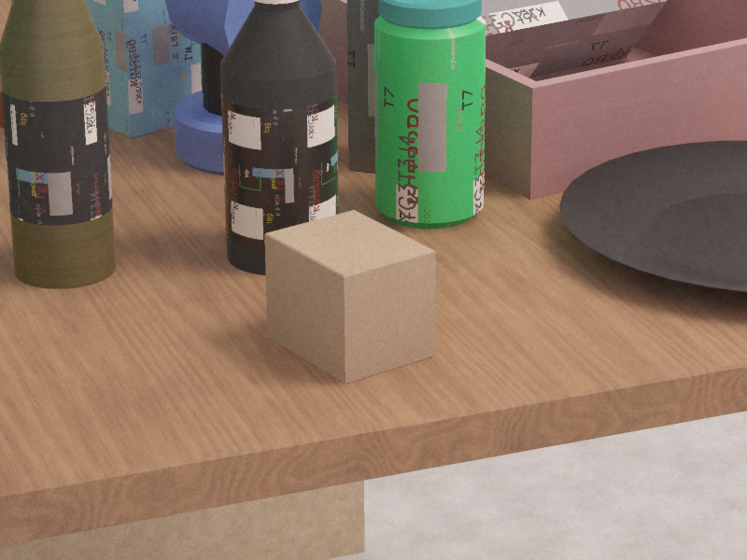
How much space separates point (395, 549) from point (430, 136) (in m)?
1.492

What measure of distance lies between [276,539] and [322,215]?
4.799 ft

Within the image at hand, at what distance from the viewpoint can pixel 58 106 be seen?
4.321 feet

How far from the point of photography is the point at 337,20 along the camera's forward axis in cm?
165.2

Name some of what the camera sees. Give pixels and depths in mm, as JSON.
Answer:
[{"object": "box", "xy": [350, 295], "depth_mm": 1220}]

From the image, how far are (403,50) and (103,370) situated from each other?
11.21 inches

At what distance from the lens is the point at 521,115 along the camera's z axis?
147.6cm

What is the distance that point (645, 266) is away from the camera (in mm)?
1341

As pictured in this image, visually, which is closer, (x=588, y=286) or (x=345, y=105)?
(x=588, y=286)

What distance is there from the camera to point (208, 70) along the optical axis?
1532 mm

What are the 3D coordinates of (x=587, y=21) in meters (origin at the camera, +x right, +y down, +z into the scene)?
(0.154, -0.185, 1.670)

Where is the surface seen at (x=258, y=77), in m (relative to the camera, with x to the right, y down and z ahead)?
(-0.066, -0.116, 1.330)

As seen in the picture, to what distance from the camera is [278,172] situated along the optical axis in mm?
1350

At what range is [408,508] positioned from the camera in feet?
9.654

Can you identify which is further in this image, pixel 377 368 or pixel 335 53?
pixel 335 53

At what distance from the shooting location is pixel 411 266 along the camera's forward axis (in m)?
1.238

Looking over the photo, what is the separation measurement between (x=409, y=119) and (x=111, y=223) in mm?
192

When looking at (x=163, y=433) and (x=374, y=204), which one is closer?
(x=163, y=433)
